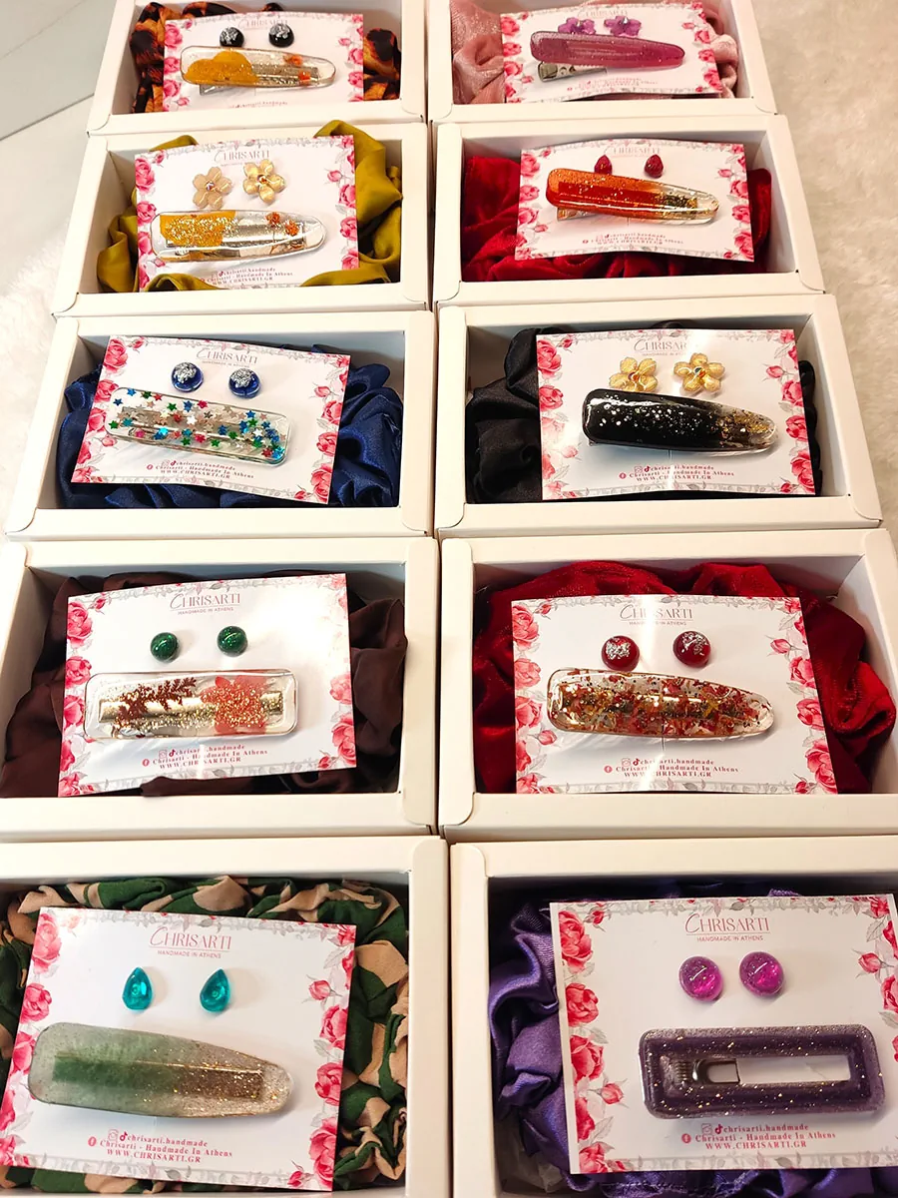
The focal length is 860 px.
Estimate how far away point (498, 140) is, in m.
0.346
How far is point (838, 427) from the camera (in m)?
0.308
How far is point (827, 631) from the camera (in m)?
0.272
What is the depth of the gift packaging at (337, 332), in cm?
33.6
